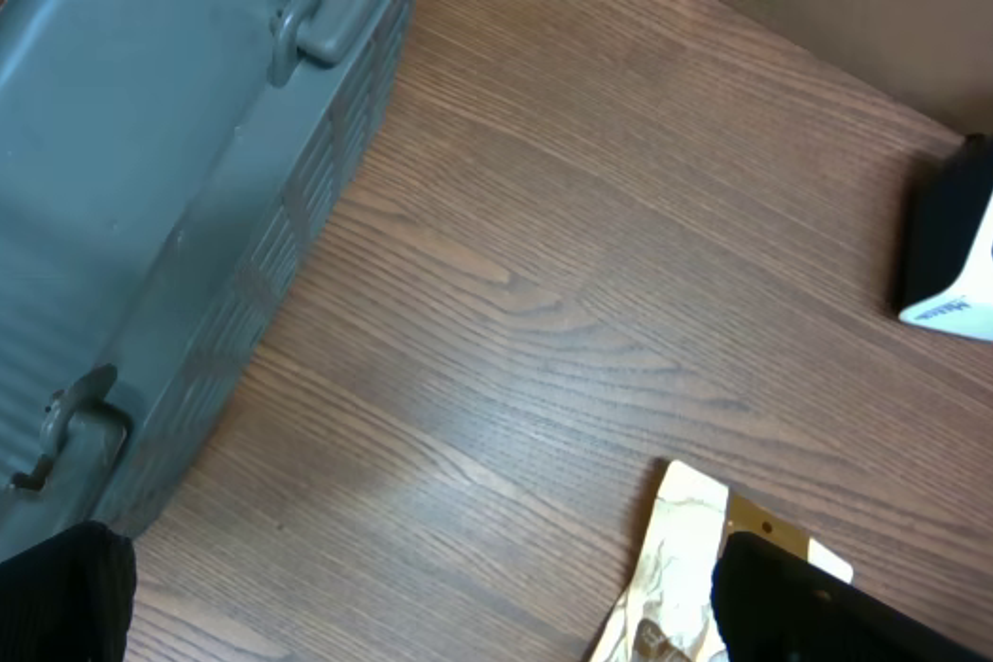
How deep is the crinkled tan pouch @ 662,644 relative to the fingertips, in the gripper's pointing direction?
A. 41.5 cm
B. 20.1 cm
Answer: B
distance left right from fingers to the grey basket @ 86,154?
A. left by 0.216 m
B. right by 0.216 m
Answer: A
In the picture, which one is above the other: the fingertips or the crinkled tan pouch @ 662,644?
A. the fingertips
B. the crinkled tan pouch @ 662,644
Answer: A
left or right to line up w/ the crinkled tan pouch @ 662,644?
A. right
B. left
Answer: A
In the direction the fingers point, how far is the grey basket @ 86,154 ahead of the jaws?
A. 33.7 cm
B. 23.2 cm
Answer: A
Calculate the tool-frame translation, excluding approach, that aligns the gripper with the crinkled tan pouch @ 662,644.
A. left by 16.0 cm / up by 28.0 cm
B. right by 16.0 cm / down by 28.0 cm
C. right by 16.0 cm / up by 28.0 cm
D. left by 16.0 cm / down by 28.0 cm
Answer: B
